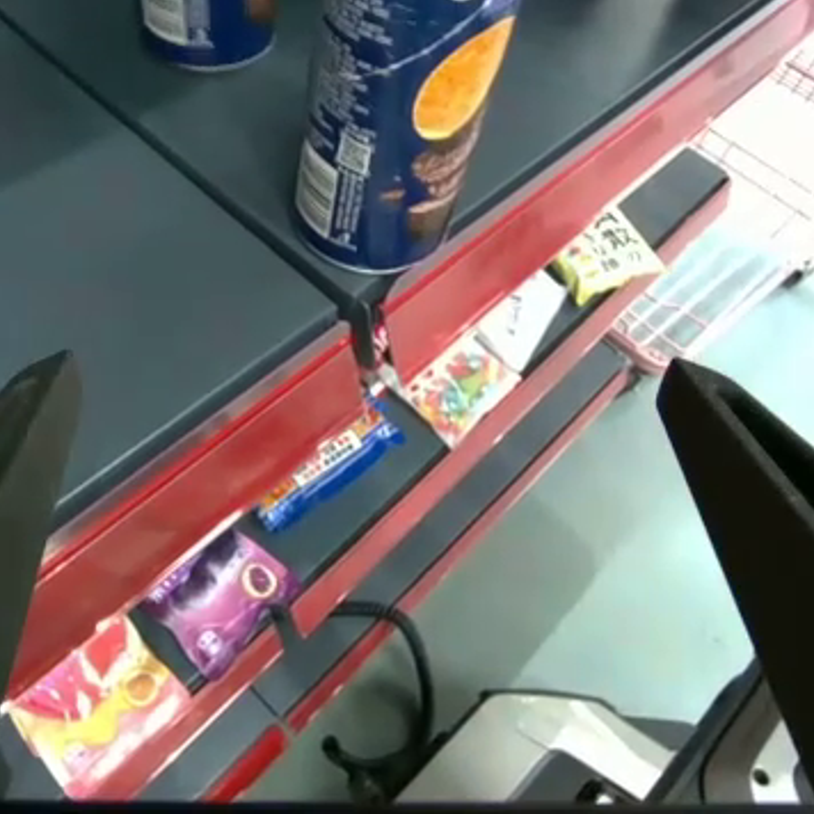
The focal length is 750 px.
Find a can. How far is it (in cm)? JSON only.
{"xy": [415, 44], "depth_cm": 22.3}
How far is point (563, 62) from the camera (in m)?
0.386
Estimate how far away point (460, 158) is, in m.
0.272
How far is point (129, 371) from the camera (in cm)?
26.6
